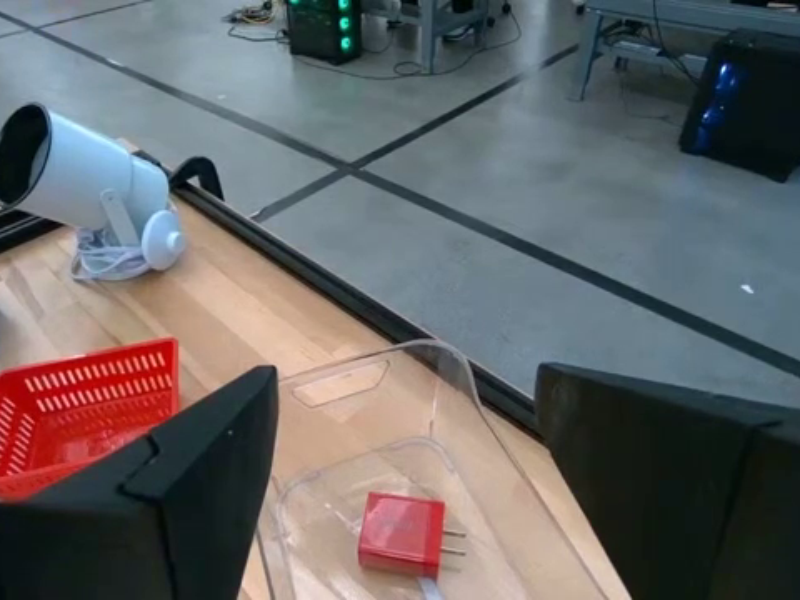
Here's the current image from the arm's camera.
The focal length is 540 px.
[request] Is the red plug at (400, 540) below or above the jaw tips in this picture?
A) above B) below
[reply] B
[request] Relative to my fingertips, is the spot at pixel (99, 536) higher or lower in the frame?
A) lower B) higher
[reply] A
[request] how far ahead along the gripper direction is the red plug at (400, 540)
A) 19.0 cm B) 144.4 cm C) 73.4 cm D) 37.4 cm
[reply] A
